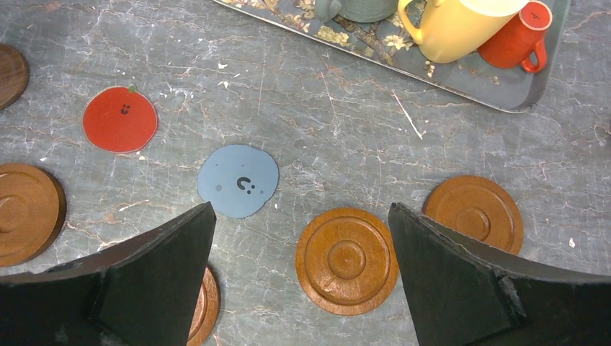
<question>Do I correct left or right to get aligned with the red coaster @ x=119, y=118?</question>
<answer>left</answer>
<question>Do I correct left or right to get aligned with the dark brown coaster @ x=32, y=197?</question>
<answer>left</answer>
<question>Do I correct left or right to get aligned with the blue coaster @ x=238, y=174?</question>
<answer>left</answer>
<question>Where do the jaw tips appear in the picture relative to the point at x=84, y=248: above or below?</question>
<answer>above</answer>
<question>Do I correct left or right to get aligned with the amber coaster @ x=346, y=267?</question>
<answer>right</answer>
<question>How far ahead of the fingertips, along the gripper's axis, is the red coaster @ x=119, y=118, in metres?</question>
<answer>0.196</answer>
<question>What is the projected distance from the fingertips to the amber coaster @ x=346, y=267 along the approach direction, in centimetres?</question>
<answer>4.9</answer>
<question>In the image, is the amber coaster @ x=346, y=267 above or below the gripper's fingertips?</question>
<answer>below</answer>
